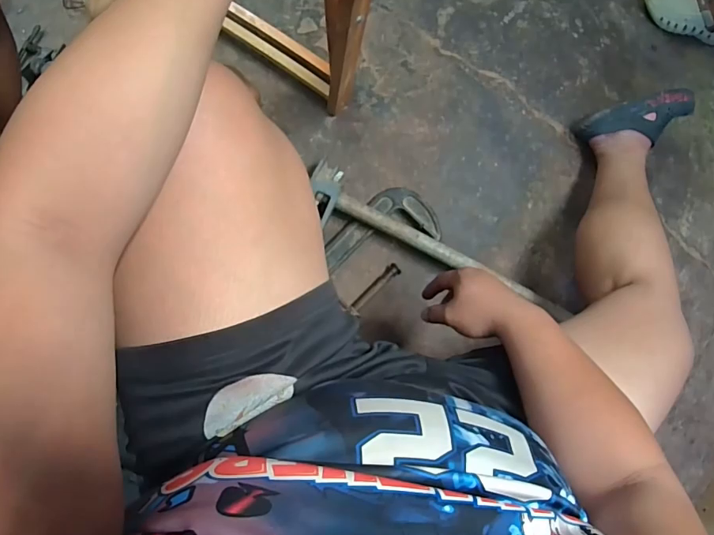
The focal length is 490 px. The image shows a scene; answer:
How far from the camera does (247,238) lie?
0.325m

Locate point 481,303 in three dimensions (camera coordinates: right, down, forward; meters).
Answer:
(0.138, 0.040, 0.531)

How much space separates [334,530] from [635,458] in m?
0.301

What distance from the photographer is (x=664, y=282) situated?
0.581 meters

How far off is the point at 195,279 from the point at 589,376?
37.0 cm

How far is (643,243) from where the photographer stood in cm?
61.9

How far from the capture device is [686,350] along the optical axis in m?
0.524

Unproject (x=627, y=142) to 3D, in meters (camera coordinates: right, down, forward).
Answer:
(0.499, -0.230, 0.775)

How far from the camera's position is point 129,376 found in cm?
32.2

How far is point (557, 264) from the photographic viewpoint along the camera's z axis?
0.836 meters

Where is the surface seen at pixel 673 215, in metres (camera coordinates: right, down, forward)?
(0.667, -0.113, 0.865)

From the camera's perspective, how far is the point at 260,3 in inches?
33.36

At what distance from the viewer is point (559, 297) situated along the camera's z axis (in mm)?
824

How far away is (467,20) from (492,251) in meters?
0.461

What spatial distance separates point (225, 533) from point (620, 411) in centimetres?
36.5

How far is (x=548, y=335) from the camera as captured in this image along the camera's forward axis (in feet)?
1.557

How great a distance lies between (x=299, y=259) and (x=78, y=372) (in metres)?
0.211
